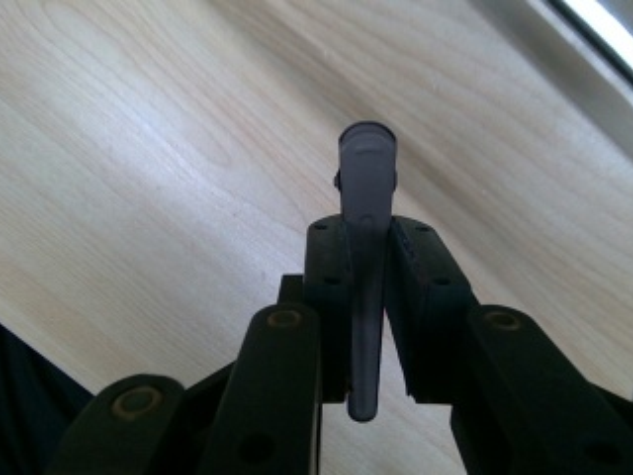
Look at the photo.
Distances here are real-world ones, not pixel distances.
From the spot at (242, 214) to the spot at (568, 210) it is 140mm.
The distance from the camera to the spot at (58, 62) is 189mm.
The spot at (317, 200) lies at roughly 189mm from the camera.
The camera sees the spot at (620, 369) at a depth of 187mm.
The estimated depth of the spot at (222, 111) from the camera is 186mm.
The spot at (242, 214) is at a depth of 193mm.
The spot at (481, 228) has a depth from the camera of 182mm.
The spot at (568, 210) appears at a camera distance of 177mm.
